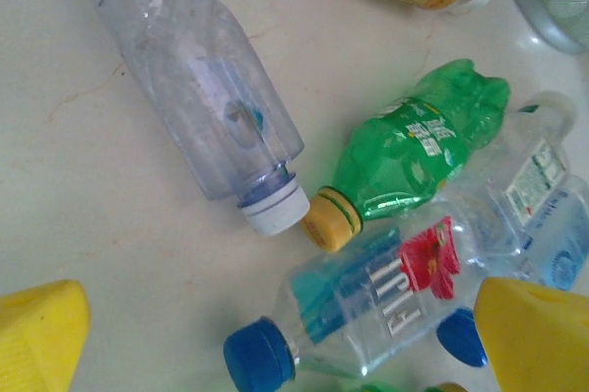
Question: Right or left: which direction should I push the green bottle at (415,146) to close its gap with the photo's centre line?
Answer: Left.

Question: A mislabeled point sits on the green bottle at (415,146) although it was supposed to mark the labelled bottle at (185,47). Is the mistake an offset to the right or left?
Answer: Right.

Question: A graduated filter darkens the photo progressively toward its top edge. Which of the green bottle at (415,146) or the labelled bottle at (185,47) gets darkened more?
Answer: The labelled bottle.

